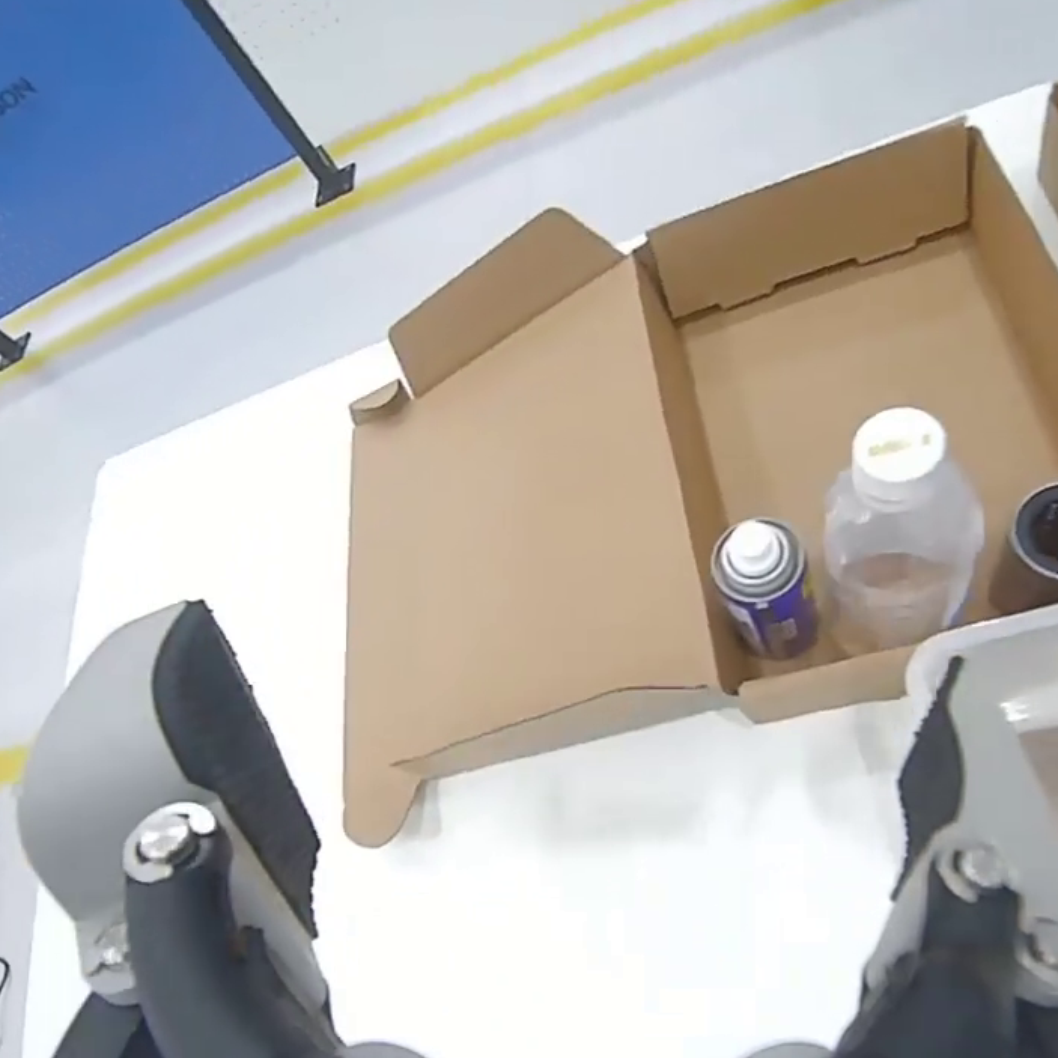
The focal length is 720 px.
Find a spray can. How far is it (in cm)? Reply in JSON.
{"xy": [762, 580], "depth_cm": 33.4}
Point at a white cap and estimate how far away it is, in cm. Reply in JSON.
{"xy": [903, 443], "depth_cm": 23.9}
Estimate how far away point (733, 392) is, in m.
0.486
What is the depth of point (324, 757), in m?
0.497
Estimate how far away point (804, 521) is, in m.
0.440
